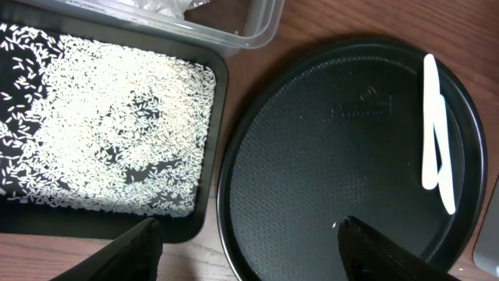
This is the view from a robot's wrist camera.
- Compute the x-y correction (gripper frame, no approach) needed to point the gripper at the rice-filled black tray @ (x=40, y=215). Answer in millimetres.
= left: 204, down: 99
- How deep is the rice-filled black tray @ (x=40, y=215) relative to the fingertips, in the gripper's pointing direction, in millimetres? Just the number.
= 115
